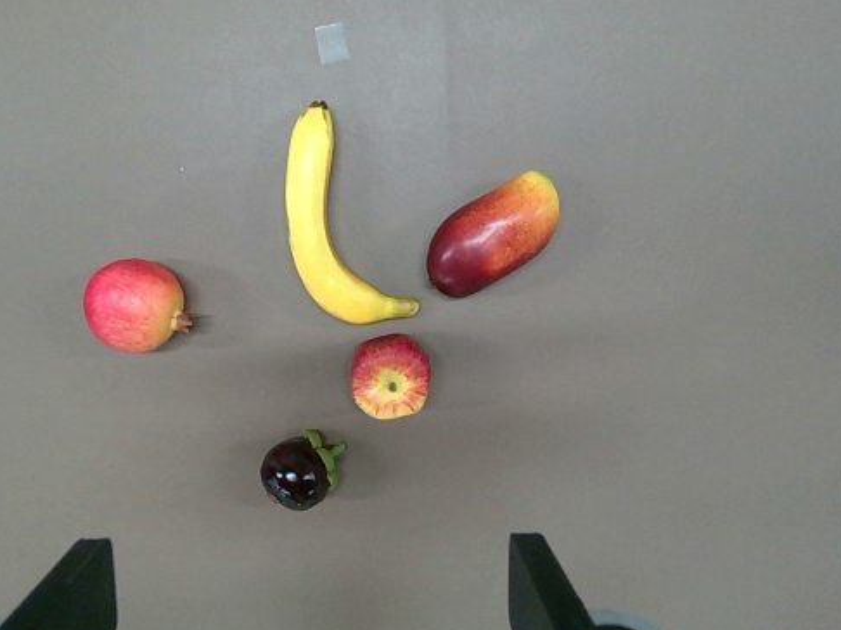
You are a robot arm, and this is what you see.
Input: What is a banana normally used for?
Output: Eating as food
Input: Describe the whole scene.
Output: Several pieces of produce, real or imitation, are spread out on a plain grey surface: a yellow banana, a red and yellow mango, a pinkish-red pomegranate, a red apple and a small, shiny, dark round item with a green stem. A small pale square patch is near the top, and two dark gripper fingers show at the bottom edge.
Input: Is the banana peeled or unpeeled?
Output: Unpeeled
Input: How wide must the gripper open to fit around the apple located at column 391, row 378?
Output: ~6.1 cm
